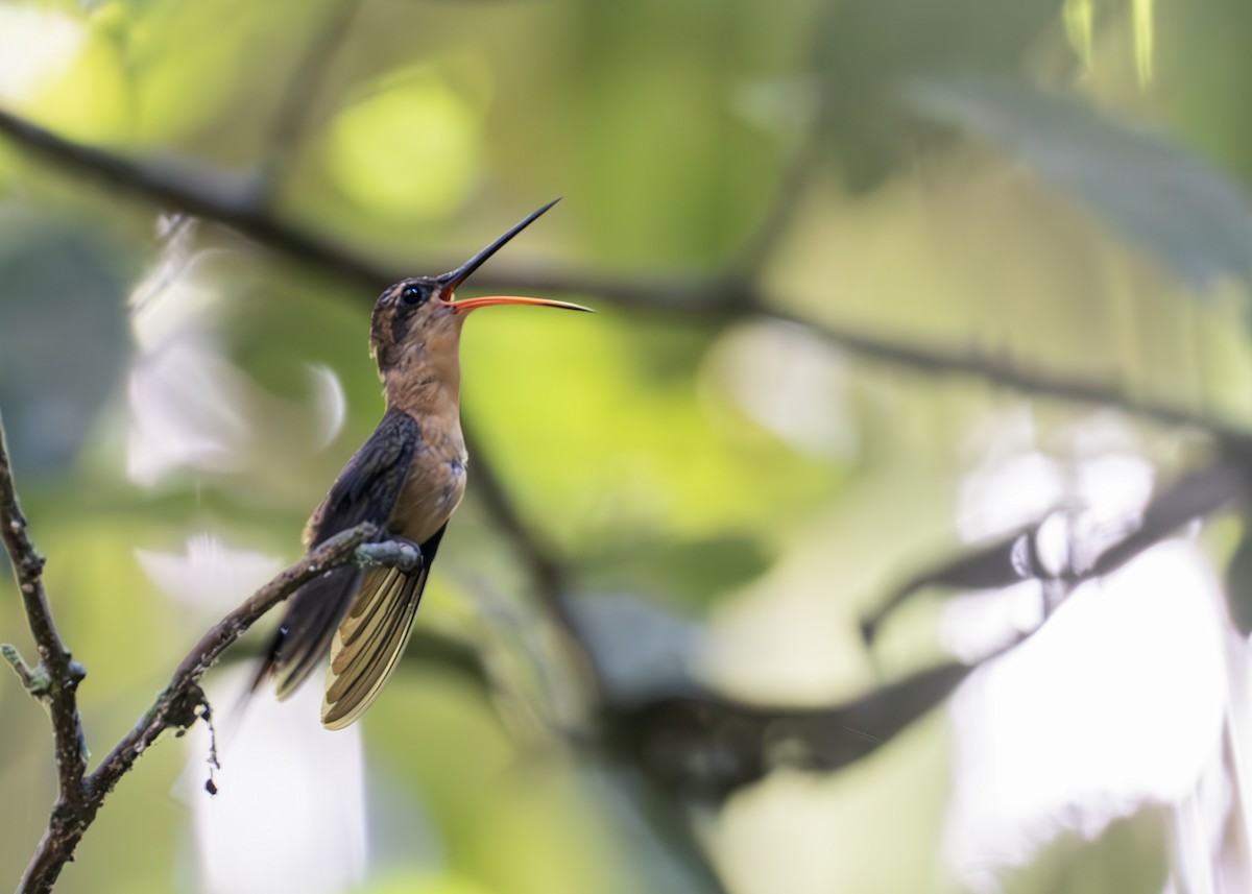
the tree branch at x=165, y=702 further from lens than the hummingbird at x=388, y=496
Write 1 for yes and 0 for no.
0

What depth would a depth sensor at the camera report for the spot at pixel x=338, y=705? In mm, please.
396

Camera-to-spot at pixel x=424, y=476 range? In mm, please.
388

